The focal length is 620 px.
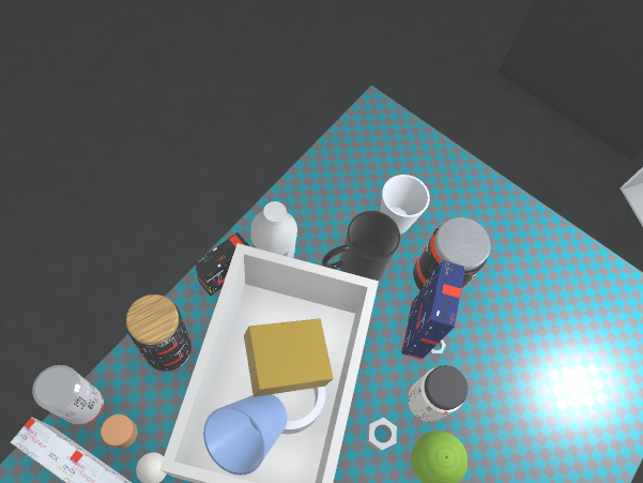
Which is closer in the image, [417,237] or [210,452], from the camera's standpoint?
[210,452]

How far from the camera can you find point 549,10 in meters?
2.05

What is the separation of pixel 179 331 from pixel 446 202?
505mm

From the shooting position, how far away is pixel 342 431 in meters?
0.76

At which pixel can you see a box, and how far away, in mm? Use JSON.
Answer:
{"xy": [217, 263], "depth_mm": 875}

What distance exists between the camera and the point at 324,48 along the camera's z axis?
93.05 inches

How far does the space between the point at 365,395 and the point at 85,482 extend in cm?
38.4

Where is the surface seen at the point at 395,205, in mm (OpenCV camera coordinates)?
(123, -60, 1024)

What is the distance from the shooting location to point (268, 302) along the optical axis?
942mm

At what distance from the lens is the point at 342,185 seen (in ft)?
3.42

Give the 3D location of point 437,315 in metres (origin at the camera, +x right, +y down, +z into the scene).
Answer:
(0.146, 0.093, 0.776)

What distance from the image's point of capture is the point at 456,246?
0.86 m

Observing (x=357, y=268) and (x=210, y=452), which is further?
(x=357, y=268)

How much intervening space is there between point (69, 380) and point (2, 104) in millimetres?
1711

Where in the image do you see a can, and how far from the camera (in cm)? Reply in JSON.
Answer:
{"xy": [67, 395], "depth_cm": 73.5}

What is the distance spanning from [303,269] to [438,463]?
0.31 m

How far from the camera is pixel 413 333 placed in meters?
0.87

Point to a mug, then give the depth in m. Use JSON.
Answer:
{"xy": [369, 241], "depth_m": 0.995}

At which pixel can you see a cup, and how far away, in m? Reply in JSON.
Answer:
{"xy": [241, 435], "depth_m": 0.809}

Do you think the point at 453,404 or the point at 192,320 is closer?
the point at 453,404

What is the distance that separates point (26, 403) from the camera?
1743 millimetres
